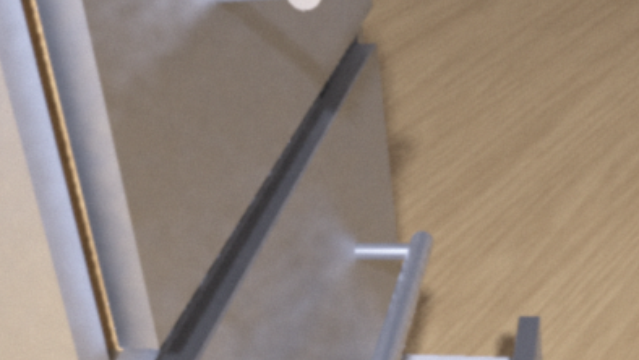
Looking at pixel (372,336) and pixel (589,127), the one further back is pixel (589,127).
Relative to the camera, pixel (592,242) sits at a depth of 40 inches.
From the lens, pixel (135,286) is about 11 inches away.
